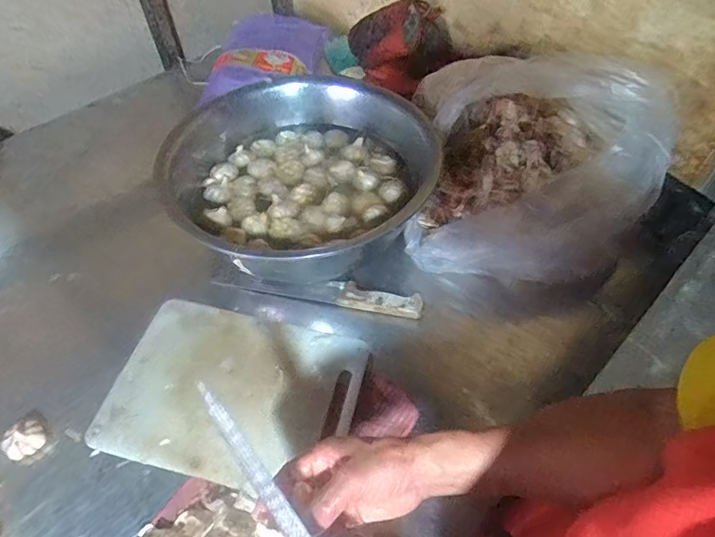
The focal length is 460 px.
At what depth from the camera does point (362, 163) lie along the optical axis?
85.1cm

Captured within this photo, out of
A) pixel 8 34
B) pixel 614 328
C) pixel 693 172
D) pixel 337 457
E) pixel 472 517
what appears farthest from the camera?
pixel 8 34

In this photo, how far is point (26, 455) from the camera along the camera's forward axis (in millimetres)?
612

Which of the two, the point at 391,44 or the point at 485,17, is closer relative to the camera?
the point at 485,17

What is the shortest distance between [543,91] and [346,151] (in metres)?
0.36

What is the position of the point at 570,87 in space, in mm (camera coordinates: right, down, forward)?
(357, -304, 769)

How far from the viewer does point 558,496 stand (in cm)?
41.8

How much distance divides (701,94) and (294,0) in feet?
3.49

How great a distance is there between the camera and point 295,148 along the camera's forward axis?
873 millimetres

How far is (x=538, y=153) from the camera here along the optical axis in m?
0.75

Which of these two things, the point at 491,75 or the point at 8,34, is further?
the point at 8,34

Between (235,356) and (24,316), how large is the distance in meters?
0.37

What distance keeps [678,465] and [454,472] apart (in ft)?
0.64

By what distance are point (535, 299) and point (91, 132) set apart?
103.4 centimetres

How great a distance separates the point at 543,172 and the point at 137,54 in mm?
1065

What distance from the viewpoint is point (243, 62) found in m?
1.07

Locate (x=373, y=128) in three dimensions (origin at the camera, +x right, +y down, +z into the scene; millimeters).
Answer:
(31, -266, 868)

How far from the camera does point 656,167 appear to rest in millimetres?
719

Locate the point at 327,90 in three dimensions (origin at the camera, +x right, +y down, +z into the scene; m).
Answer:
(-0.056, -0.333, 0.856)

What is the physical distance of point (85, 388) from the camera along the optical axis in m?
0.69

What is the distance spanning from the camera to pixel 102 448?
2.011 feet

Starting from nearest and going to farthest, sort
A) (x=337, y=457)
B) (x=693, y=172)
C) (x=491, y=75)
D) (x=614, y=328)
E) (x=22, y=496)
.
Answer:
1. (x=337, y=457)
2. (x=22, y=496)
3. (x=614, y=328)
4. (x=491, y=75)
5. (x=693, y=172)

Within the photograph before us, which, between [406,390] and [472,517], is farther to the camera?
[406,390]
